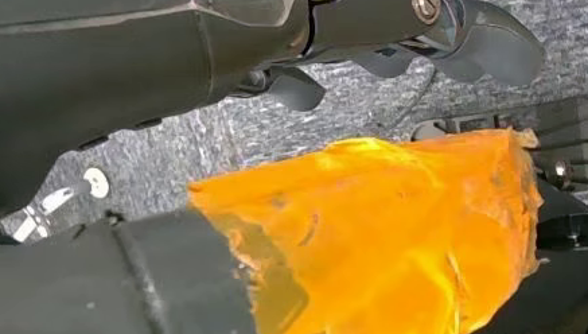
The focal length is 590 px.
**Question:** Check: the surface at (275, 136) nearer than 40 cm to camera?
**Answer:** no

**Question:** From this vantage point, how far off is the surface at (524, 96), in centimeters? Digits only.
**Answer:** 61.8

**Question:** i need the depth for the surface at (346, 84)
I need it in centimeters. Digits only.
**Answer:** 72.5

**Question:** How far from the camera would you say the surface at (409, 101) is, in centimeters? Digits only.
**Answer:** 68.8

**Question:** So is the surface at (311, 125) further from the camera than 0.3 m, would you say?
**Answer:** yes

